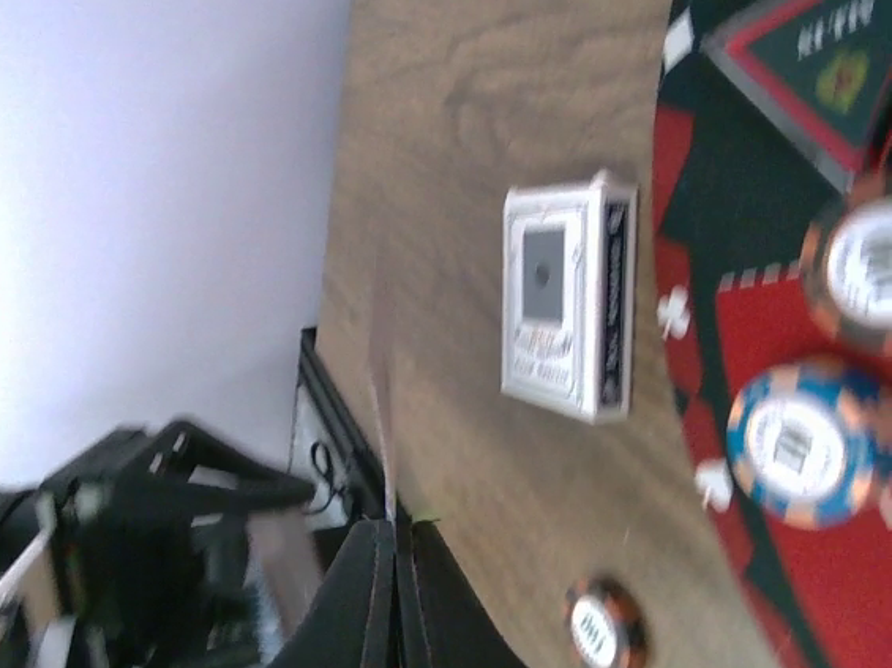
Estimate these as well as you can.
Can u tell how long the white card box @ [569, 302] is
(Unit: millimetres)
93 mm.

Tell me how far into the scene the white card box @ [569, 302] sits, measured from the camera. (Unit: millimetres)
245 mm.

